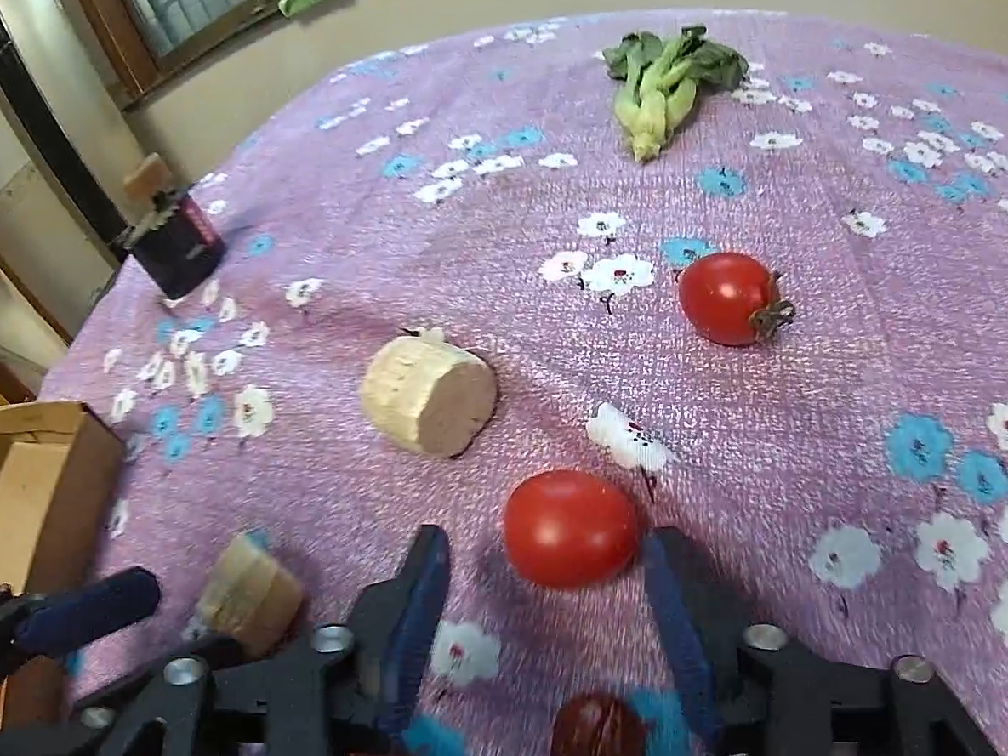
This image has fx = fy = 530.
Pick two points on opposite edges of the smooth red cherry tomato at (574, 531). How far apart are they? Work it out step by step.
Physical size ~ 3.0 cm
Edges: (574, 468), (574, 590)
Size in the image = 590 - 468 = 122 px
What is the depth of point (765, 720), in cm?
6.1
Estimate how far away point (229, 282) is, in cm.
25.9
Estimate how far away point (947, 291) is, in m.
0.154
